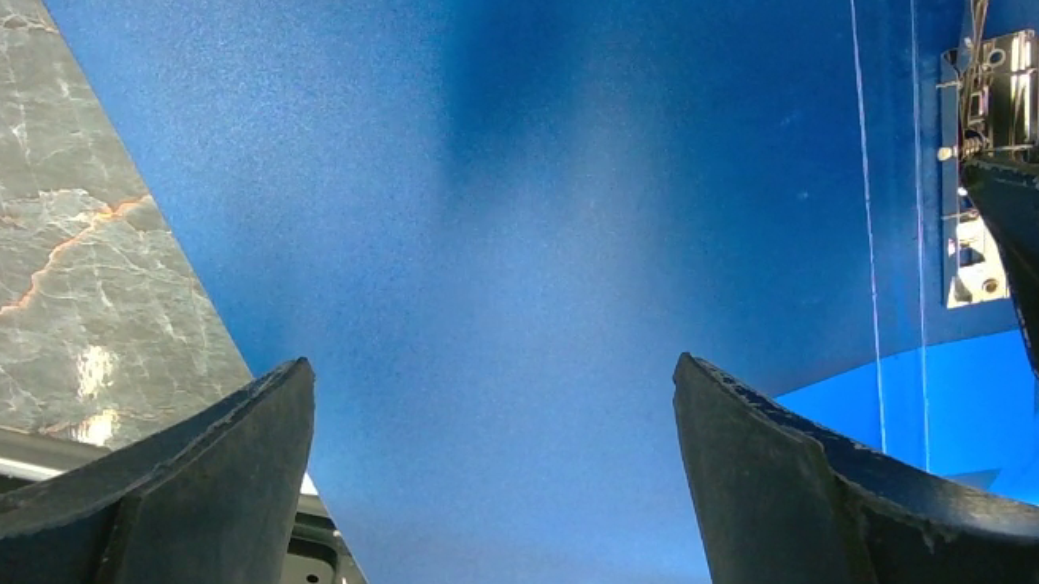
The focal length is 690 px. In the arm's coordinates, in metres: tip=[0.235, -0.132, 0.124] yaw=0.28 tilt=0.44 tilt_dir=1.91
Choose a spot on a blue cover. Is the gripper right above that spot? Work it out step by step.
Blue cover: pixel (517, 134)
Spot straight below the gripper: (505, 207)
Error right in the image ~ 0.004 m
Error up in the image ~ 0.028 m
Image right, in the arm's axes = (cos(yaw), sin(yaw)) = (cos(0.28), sin(0.28)) = (0.961, 0.276)
Image up, in the arm's axes = (-sin(yaw), cos(yaw)) = (-0.276, 0.961)
Move = error right * image right + error up * image up = 0.004 * (0.961, 0.276) + 0.028 * (-0.276, 0.961) = (-0.004, 0.028) m
Target = tip + move = (0.235, -0.132) + (-0.004, 0.028) = (0.231, -0.104) m
Length of the move = sqrt((-0.004)**2 + 0.028**2) = 0.028 m
Lined up (within 0.02 m)? 0.028 >= 0.02, so no
